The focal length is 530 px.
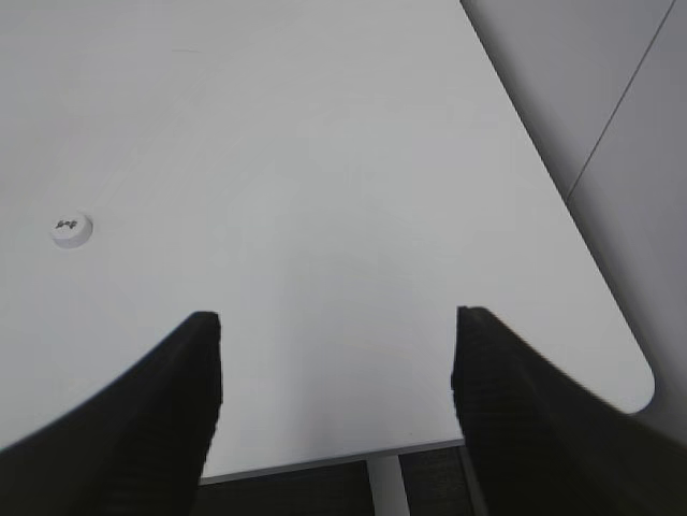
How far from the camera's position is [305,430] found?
0.337 metres

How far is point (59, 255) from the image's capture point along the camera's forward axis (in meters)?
0.417

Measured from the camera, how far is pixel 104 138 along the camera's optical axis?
1.615 feet

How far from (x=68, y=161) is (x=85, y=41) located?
7.19 inches

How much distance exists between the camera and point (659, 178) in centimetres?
31.9

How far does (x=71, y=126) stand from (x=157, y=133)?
8.1 centimetres

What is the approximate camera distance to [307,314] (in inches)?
15.25

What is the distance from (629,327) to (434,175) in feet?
0.632

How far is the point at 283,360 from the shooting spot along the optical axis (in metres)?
0.366

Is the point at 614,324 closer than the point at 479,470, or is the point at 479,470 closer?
the point at 479,470

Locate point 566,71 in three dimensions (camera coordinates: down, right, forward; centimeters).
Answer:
(-13.0, 17.2, 41.4)

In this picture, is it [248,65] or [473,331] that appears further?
[248,65]

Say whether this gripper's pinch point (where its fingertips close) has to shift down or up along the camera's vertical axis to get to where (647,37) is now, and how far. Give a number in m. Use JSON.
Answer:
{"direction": "up", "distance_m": 0.144}

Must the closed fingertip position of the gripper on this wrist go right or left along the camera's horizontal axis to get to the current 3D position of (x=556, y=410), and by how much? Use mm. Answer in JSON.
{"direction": "right", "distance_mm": 32}

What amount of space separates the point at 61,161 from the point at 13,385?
20.8 centimetres

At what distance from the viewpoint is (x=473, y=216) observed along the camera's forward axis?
0.437m

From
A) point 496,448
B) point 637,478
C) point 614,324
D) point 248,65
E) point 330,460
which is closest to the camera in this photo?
point 637,478

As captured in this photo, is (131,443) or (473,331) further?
(473,331)

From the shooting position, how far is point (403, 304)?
388mm

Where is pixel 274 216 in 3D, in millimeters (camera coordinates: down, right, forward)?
(-19, -60, 442)

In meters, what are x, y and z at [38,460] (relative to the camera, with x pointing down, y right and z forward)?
(0.028, -0.038, 0.066)

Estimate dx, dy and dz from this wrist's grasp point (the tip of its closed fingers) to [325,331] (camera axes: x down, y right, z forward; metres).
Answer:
(0.041, -0.013, 0.257)

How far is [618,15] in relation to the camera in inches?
13.25

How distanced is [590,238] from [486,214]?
0.080 metres

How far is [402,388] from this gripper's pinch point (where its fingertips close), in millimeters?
245

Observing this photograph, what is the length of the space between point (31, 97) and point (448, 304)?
44.9 cm

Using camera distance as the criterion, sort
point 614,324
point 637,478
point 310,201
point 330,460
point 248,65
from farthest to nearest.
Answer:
point 248,65 → point 310,201 → point 614,324 → point 330,460 → point 637,478
